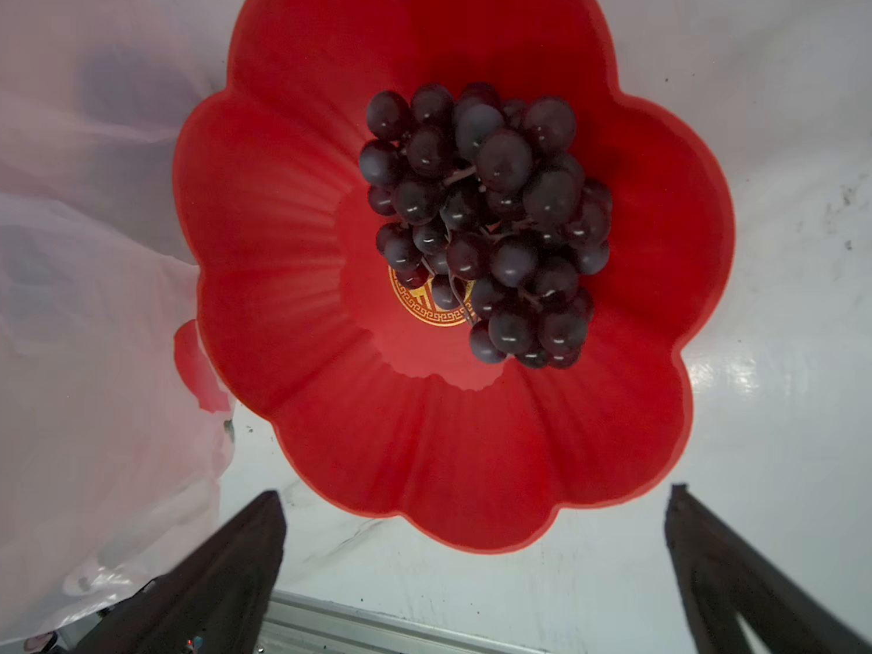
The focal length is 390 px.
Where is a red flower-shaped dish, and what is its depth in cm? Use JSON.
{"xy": [472, 444], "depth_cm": 22.2}
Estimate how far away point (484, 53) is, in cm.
15.6
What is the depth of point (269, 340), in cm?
23.0
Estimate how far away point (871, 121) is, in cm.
14.8
